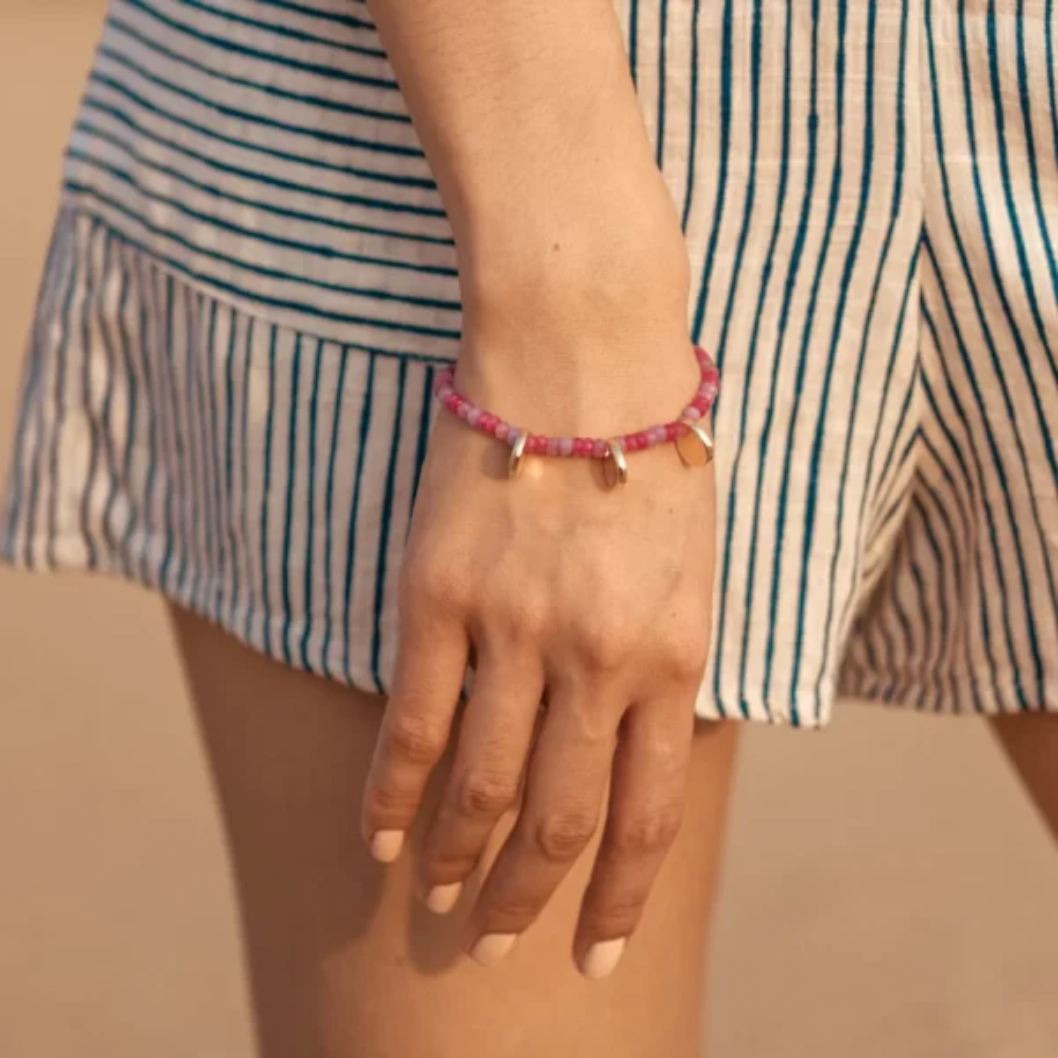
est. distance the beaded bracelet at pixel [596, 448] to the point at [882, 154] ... 112 mm
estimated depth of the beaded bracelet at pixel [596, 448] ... 523 mm
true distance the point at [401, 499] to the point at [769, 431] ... 95 mm
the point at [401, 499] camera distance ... 583 mm
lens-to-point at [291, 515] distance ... 591 mm
